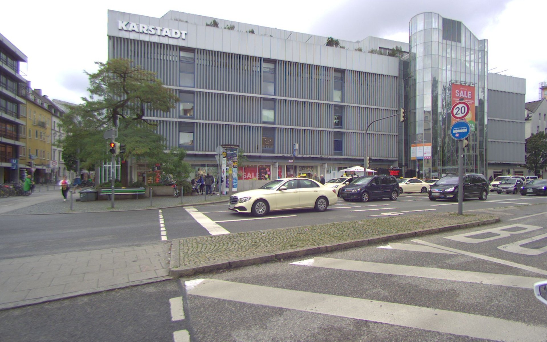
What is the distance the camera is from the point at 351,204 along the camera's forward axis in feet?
47.1

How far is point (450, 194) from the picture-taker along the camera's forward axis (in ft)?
57.1

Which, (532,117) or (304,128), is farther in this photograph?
(532,117)

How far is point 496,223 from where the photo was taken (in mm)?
8386

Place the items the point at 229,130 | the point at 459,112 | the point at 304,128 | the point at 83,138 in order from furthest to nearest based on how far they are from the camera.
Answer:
the point at 304,128, the point at 229,130, the point at 83,138, the point at 459,112

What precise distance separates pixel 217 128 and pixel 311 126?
13880 mm

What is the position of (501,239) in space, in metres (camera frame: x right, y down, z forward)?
(5.13, 1.46, 6.38)

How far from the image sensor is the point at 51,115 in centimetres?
6493

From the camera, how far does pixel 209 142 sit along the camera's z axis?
124ft

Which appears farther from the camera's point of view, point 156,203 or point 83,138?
point 83,138

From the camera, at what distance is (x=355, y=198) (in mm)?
18515

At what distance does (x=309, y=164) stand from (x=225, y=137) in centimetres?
1563

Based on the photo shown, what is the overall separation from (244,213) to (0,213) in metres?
7.13

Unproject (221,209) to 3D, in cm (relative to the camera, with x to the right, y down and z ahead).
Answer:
(-244, 158, 1267)

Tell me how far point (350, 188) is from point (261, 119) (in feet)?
82.7

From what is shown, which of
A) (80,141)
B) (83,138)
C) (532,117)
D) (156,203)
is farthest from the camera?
(532,117)

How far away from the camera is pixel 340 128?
43.3 metres

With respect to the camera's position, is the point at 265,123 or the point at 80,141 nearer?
the point at 80,141

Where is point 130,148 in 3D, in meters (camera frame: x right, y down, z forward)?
(-8.55, -1.40, 16.51)

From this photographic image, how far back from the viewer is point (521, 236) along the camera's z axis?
21.9 ft

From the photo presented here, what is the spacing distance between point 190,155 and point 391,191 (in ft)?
88.4

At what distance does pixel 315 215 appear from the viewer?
35.1ft

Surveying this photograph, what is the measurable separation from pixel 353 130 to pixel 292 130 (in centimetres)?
1051
